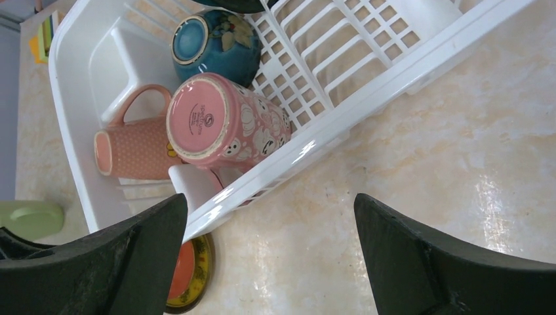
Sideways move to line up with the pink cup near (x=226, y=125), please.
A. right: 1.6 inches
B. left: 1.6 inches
B

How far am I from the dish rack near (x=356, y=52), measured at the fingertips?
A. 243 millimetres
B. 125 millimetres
A

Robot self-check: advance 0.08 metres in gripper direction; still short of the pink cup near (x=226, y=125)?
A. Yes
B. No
A

